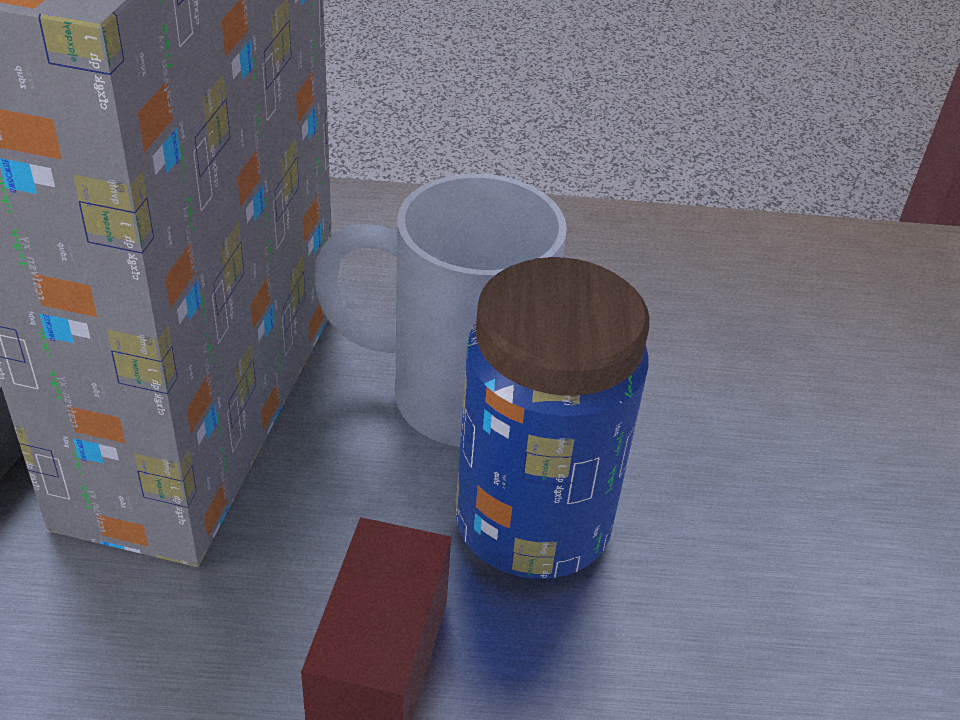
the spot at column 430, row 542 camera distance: 15.9 inches
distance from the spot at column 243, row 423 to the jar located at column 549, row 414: 5.6 inches
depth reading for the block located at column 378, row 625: 14.9 inches
